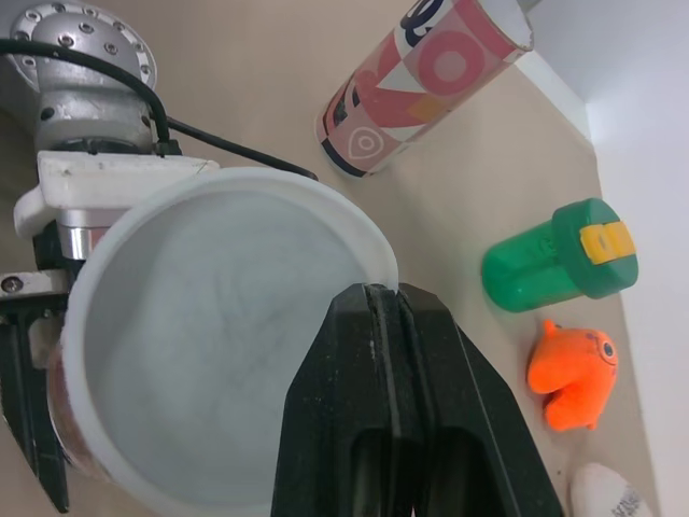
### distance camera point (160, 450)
~0.087 metres

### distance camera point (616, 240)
~0.337 metres

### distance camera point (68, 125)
~0.175 metres

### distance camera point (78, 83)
~0.178 metres

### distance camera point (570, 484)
~0.369 metres

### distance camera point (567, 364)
~0.380 metres

